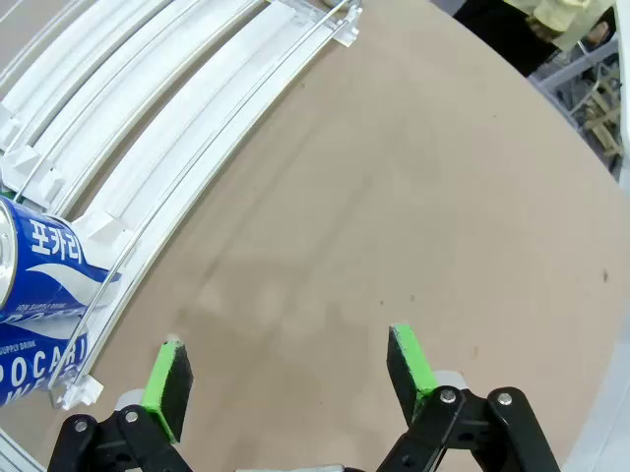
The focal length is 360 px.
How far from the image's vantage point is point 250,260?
248 mm

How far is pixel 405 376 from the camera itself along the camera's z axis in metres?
0.115

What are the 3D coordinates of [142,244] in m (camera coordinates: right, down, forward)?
(-0.117, 0.000, 0.224)

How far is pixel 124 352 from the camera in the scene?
0.218 m

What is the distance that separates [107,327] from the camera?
210mm

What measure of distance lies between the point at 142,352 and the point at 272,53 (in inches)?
9.98

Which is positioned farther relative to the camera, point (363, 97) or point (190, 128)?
point (363, 97)

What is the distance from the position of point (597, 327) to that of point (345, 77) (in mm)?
396

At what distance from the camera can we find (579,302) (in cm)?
31.7

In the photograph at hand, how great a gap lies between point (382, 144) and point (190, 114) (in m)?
0.155

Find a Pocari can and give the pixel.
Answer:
[39, 266]

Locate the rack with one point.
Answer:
(187, 127)

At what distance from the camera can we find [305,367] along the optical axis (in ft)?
0.804

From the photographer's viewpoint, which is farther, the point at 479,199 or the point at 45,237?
the point at 479,199

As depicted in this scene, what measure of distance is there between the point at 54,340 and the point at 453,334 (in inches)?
11.18

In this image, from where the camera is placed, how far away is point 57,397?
18.7 centimetres

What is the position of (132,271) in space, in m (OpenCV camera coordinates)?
(-0.123, 0.019, 0.219)

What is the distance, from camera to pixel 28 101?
21.4 centimetres

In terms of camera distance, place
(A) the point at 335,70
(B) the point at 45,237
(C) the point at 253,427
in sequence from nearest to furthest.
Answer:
1. (B) the point at 45,237
2. (C) the point at 253,427
3. (A) the point at 335,70
